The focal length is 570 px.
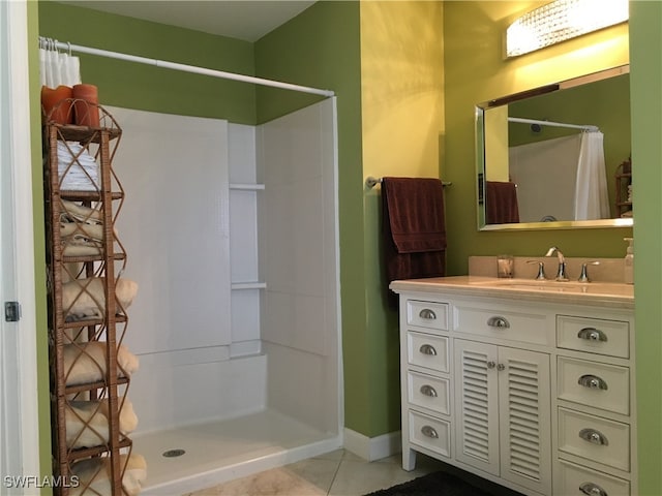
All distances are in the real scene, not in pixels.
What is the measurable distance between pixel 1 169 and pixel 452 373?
5.84ft

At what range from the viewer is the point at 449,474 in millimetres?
2543

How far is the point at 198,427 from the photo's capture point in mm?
3232

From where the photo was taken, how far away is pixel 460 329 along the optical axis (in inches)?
91.6

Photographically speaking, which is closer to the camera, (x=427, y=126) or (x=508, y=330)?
(x=508, y=330)

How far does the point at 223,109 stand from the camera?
3480mm

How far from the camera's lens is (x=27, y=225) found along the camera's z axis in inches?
65.1

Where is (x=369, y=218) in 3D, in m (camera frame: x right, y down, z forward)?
(0.19, -0.14, 2.76)

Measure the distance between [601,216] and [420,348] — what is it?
0.93 meters

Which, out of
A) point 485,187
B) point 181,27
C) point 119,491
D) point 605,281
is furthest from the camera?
point 181,27

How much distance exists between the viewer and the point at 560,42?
2490mm

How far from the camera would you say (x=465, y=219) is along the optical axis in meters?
2.94

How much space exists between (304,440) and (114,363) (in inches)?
51.5

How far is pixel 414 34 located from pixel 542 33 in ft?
2.17

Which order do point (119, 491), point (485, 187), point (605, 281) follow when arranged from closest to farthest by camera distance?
point (119, 491)
point (605, 281)
point (485, 187)

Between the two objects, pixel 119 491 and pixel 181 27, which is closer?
pixel 119 491

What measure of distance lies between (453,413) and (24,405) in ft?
5.20

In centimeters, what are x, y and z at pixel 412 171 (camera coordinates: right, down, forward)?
(42, -40, 293)

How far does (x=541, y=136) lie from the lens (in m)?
2.56

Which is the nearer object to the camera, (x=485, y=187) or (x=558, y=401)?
(x=558, y=401)

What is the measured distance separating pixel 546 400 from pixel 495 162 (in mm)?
1205

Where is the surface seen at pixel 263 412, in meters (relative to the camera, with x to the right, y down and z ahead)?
(-0.41, 1.01, 3.48)

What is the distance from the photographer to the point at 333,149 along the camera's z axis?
2.89 metres
